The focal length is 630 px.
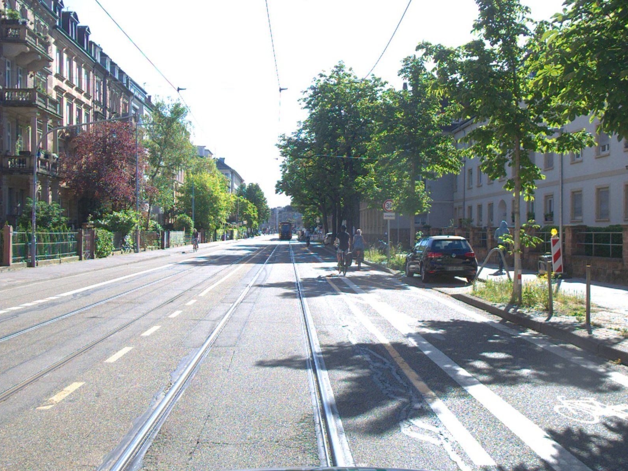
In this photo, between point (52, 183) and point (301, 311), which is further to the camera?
point (52, 183)

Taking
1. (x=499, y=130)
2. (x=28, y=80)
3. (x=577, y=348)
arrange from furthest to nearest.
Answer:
(x=28, y=80) → (x=499, y=130) → (x=577, y=348)

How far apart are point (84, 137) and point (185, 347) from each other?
38.4 meters

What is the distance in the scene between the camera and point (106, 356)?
7.47 metres

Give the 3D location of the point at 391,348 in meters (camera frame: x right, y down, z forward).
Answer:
(0.99, 1.38, 8.16)

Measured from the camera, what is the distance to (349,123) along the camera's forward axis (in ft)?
161

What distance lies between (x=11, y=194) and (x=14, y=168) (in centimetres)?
201

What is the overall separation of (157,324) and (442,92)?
908 cm

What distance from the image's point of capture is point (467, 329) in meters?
9.98

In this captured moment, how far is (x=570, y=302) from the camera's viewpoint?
507 inches

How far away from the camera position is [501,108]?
14068mm

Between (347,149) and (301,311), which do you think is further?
(347,149)

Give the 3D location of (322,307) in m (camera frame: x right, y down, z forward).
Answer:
(0.17, 1.36, 12.68)

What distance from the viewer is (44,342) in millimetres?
8472

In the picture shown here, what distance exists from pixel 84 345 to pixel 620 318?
856 centimetres

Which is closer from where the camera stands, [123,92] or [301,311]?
[301,311]

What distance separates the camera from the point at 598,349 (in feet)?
27.8

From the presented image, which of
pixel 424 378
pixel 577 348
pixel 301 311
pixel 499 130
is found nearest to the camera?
pixel 424 378

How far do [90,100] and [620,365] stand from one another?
5245 cm

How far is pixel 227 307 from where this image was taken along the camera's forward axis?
12.4 metres

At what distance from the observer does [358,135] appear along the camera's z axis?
48.1 meters

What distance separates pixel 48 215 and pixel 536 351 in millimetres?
31296

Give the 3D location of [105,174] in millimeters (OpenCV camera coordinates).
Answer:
(-13815, -3875, 41683)
